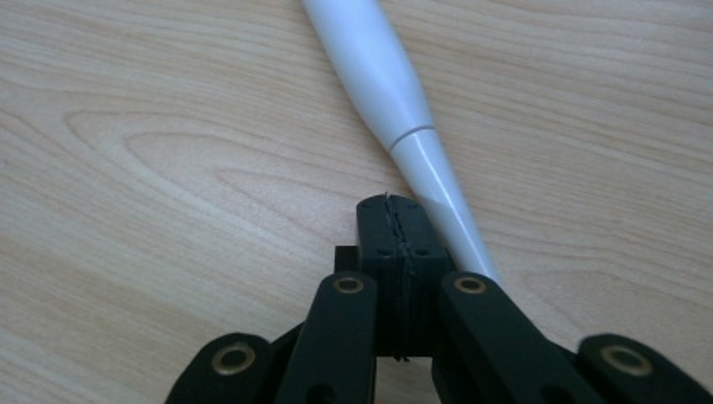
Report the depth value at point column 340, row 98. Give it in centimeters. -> about 13.8 centimeters
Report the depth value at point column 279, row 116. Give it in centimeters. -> about 13.7 centimeters
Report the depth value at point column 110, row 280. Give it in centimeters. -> about 11.9 centimeters
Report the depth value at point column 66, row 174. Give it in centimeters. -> about 13.3 centimeters
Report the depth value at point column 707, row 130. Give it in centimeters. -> about 12.7 centimeters
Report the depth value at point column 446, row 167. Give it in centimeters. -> about 9.4 centimeters
